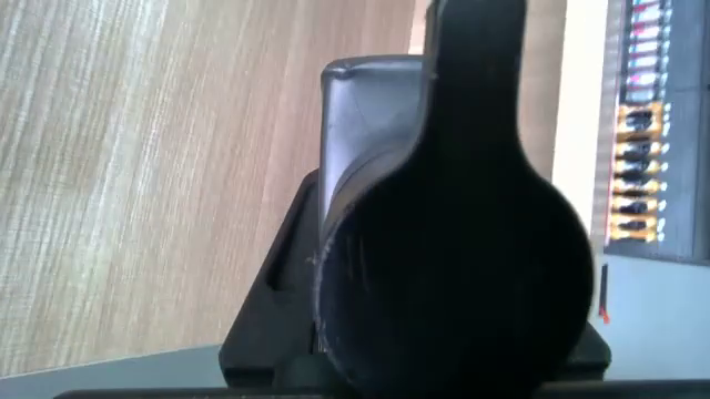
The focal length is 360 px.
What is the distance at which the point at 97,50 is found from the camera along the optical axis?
0.725ft

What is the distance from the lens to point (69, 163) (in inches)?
8.47

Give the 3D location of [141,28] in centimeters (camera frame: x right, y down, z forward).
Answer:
(-14.4, -11.4, 23.9)

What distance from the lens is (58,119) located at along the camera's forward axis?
0.209m

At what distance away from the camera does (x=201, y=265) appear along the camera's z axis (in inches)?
11.46

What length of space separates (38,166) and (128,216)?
0.187 feet

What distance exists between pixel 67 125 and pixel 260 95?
0.148 m

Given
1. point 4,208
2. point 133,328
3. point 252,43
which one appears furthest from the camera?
point 252,43

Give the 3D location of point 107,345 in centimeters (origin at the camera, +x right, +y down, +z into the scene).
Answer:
(-16.4, 9.8, 23.5)

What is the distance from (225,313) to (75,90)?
197 millimetres

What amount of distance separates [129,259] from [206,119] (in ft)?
0.386

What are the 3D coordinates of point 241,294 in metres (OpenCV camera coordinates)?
(-0.102, 0.086, 0.322)

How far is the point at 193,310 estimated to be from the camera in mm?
285

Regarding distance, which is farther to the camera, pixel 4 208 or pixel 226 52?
pixel 226 52

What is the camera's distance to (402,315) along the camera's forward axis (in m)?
0.059

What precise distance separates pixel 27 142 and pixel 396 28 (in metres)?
0.433

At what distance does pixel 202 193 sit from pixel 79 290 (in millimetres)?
102

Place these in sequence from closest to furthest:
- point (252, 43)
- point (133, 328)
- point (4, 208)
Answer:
1. point (4, 208)
2. point (133, 328)
3. point (252, 43)

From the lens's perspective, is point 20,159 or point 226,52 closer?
point 20,159

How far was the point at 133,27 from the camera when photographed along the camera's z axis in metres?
0.236

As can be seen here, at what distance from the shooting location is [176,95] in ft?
0.862

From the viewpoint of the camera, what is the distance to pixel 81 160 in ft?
0.722

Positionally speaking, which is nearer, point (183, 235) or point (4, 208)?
point (4, 208)
